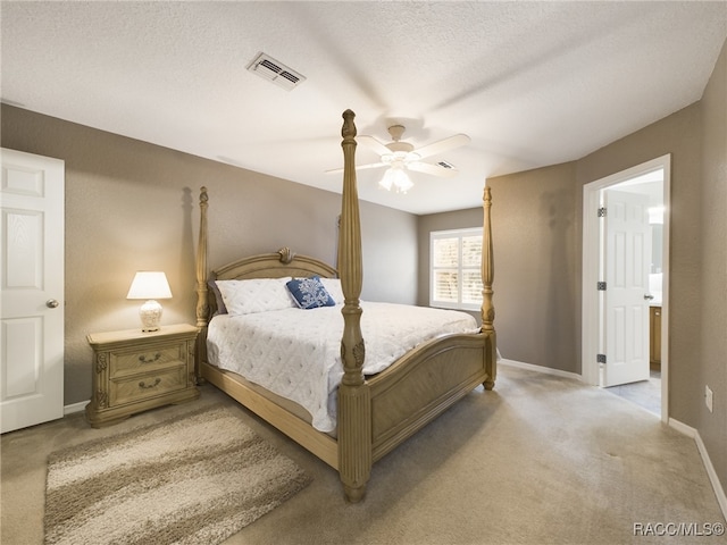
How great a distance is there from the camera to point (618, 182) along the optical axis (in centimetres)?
288

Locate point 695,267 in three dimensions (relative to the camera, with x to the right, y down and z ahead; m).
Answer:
(2.40, -0.04, 2.16)

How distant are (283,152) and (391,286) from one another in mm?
3229

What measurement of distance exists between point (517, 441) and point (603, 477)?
0.50m

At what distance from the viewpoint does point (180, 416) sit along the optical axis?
2502 mm

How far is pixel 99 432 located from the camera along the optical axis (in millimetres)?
2250

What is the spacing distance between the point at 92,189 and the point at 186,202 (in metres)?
0.75

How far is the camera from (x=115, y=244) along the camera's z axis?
2717mm

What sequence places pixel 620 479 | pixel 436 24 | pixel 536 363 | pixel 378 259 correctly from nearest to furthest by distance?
pixel 436 24, pixel 620 479, pixel 536 363, pixel 378 259

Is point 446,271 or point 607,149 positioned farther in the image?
point 446,271

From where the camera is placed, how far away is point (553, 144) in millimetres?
2918

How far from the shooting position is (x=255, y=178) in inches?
146

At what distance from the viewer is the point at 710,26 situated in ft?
4.88

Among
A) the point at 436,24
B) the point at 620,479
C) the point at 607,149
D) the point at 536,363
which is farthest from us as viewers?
the point at 536,363

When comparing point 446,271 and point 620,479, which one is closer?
point 620,479

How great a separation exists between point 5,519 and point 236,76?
2.64 meters

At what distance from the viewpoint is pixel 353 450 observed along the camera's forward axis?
157 centimetres

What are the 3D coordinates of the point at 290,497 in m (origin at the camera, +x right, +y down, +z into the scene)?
(-0.39, 1.21, 1.61)

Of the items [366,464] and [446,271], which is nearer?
[366,464]

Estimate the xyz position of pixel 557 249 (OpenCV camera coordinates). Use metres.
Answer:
(2.27, -0.27, 3.51)

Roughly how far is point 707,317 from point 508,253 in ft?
6.72

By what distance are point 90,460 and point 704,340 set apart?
162 inches

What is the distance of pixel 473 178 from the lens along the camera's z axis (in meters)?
3.92
